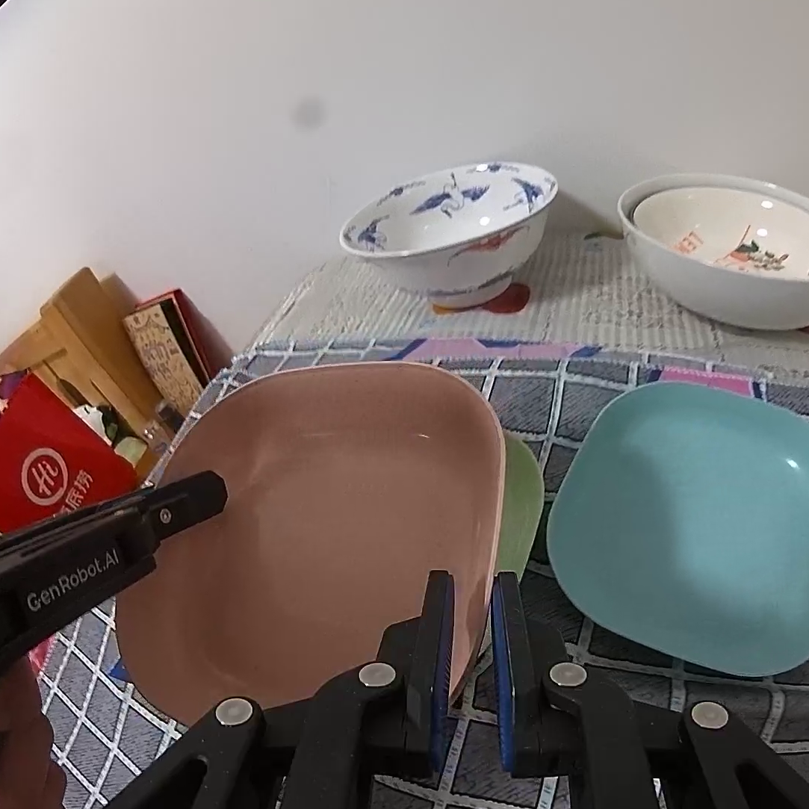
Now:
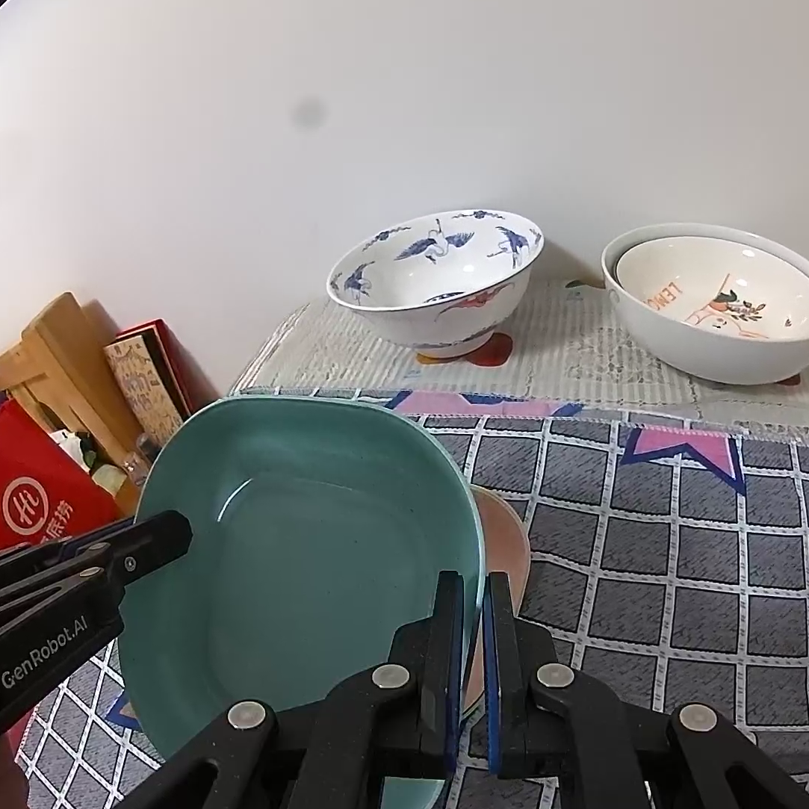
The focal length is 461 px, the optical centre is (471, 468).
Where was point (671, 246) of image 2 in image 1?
[690, 196]
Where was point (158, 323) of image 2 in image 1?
[177, 292]
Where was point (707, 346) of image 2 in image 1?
[728, 288]
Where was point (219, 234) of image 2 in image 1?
[234, 200]
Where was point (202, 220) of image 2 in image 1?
[216, 187]
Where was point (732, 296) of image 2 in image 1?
[754, 247]
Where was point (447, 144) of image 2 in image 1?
[459, 100]
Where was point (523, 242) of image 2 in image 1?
[538, 191]
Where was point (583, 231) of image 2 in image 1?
[599, 185]
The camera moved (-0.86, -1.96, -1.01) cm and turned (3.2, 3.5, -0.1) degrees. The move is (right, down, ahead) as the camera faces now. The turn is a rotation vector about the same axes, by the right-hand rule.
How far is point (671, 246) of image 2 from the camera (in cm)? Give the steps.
Same point in image 1: (690, 196)
Lens distortion: too large to triangulate
Depth by eye ~ 35.3 cm
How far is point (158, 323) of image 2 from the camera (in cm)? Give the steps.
Same point in image 1: (177, 292)
Lens distortion: too large to triangulate
Depth by eye ~ 58.0 cm
